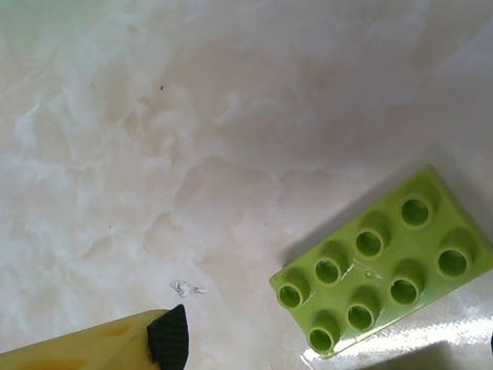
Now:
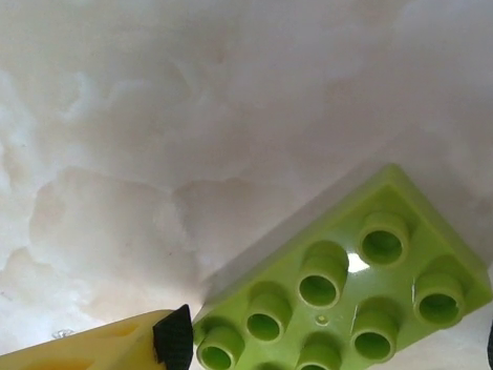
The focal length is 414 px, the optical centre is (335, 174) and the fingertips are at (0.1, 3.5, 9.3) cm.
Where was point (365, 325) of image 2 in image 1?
[399, 274]
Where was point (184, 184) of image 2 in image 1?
[285, 172]
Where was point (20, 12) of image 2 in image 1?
[207, 55]
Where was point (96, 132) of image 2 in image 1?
[235, 132]
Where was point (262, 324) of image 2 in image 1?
[326, 271]
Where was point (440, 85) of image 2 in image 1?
[464, 112]
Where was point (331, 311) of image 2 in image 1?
[376, 265]
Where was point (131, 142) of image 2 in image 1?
[255, 141]
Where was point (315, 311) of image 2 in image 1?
[364, 265]
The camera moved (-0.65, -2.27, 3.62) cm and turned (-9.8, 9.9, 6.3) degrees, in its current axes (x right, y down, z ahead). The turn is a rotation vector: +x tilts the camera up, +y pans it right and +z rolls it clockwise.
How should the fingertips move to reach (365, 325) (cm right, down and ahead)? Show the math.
In image 1: (399, 274)
Lens distortion: small
Corrected for the turn = (399, 274) rotated by (9.8, -9.9, -6.3) degrees = (333, 197)
Shift in y = 197 - 325 = -128 px
Pixels from centre = 197 - 174 = 23 px
Depth = (focal length * move down - pixels from centre * move ahead) / shift = (414 * (-2.27) - 23 * 3.62) / (-128) = (-939.78 - 83.26) / (-128) = -1023.04 / (-128) = 8.0 cm
Right of the camera = (x - centre x) * depth / focal length = (365 - 335) * 8.0 / 414 = 0.6 cm
Down from the camera = (y - centre y) * depth / focal length = (325 - 174) * 8.0 / 414 = 2.9 cm
Offset = (right, down, depth) - fingertips = (0.6, 2.9, 8.0) - (0.1, 3.5, 9.3) = (0.5, -0.6, -1.3) cm
Between the fingers? maybe
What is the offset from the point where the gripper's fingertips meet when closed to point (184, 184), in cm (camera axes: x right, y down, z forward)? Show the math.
In image 1: (285, 172)
Lens distortion: small
Corrected for the turn = (285, 172) rotated by (9.8, -9.9, -6.3) degrees = (205, 109)
Shift in y = 109 - 184 = -75 px
Pixels from centre = 109 - 174 = -65 px
Depth = (focal length * move down - pixels from centre * move ahead) / shift = (414 * (-2.27) - (-65) * 3.62) / (-75) = (-939.78 - (-235.3)) / (-75) = -704.48 / (-75) = 9.4 cm
Right of the camera = (x - centre x) * depth / focal length = (184 - 335) * 9.4 / 414 = -3.4 cm
Down from the camera = (y - centre y) * depth / focal length = (184 - 174) * 9.4 / 414 = 0.2 cm
Offset = (right, down, depth) - fingertips = (-3.4, 0.2, 9.4) - (0.1, 3.5, 9.3) = (-3.5, -3.3, 0.1) cm
Between the fingers? no
